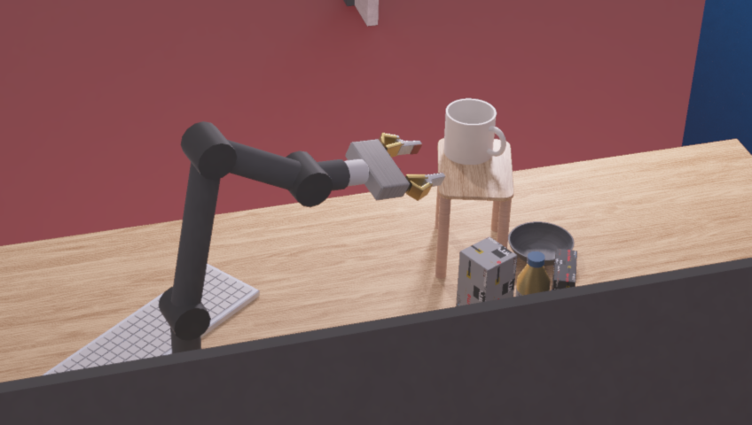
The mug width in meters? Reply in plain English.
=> About 0.10 m across.
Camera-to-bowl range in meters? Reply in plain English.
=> Close to 3.00 m.
